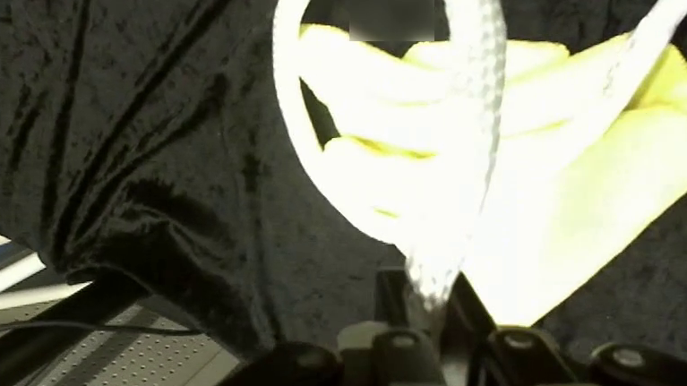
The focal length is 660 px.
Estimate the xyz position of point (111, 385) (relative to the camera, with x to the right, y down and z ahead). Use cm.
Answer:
(-45.2, 37.5, 123.8)

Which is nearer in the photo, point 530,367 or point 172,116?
point 530,367

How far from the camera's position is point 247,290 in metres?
0.458

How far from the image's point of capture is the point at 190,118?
42.1 cm

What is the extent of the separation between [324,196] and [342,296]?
0.230ft

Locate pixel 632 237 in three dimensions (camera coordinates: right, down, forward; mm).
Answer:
(131, 21, 306)

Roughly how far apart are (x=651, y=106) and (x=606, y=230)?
58 mm

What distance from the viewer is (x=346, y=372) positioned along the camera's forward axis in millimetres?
124

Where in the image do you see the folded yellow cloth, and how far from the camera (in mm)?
(606, 194), 300 mm

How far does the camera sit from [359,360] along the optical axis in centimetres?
12.7

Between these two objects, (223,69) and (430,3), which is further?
(223,69)

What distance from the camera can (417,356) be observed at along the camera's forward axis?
0.401 ft

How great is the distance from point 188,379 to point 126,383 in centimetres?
12.2

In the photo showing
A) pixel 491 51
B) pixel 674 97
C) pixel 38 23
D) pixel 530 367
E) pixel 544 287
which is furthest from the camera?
pixel 38 23

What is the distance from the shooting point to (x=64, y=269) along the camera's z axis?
0.518 m

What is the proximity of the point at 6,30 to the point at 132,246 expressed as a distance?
184mm

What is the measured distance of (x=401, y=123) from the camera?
1.112ft

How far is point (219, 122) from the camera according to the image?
420 mm

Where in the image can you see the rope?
(481, 32)
